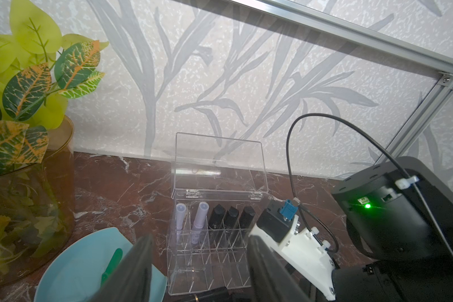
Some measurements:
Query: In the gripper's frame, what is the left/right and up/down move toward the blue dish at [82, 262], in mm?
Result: Left: 167 mm; down: 183 mm.
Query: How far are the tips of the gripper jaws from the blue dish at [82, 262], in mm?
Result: ~269 mm.
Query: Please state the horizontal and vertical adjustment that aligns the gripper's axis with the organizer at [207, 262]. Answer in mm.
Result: Right: 14 mm; down: 224 mm.
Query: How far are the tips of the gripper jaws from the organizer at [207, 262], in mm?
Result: ~259 mm.
